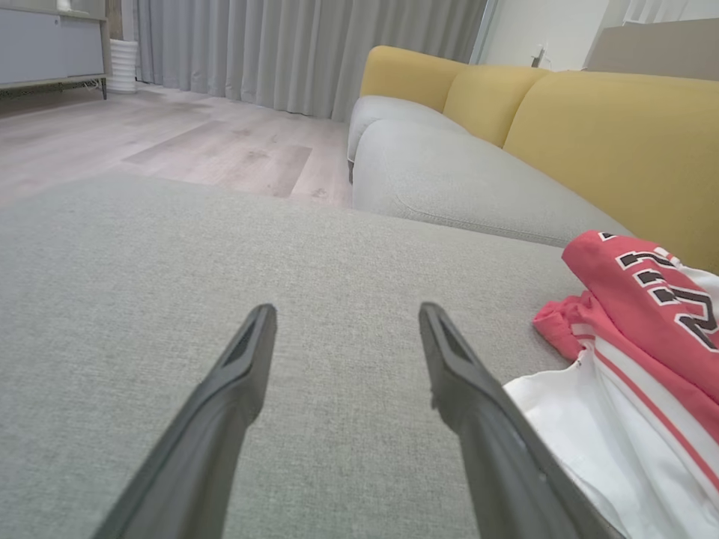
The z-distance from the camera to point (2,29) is 1.57 m.
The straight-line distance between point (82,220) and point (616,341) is 0.42 m.
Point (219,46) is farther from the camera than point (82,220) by 2.97 m.
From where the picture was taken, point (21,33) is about 1.68 m away.
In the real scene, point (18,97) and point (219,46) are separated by 1.72 m, point to point.
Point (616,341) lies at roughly 0.22 m from the camera.
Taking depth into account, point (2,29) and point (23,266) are 2.24 m apart.
